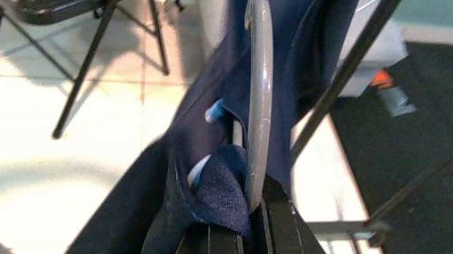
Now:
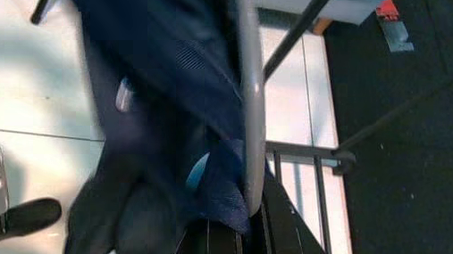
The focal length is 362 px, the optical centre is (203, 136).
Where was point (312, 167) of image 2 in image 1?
[347, 242]
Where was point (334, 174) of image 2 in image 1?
[371, 246]
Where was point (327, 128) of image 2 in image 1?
[353, 202]
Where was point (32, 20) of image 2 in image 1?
[55, 136]
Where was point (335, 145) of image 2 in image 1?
[365, 217]
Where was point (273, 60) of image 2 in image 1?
[297, 146]
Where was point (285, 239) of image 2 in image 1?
on the gripper
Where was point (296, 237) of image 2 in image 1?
on the gripper
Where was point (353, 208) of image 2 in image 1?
out of view
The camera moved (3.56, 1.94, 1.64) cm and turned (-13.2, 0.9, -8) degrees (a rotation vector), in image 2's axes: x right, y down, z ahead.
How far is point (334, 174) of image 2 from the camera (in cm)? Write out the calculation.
Same point in image 1: (371, 246)
Lens distortion: small
With the camera's turn undone = (371, 246) rotated by (13.2, -0.9, 8) degrees = (346, 180)
Disparity in x = 346 − 334 = 12 px
Pixels from centre = 346 − 203 = 143 px
Depth = (focal length × move right − pixels from centre × move ahead) ÷ disparity = (362 × 3.56 − 143 × 1.64) ÷ 12 = (1288.72 − 234.52) ÷ 12 = 1054.2 ÷ 12 = 87.9 cm
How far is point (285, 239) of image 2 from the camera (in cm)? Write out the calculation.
Same point in image 1: it moves with the camera, so can't triangulate
Depth ≈ 7.4 cm
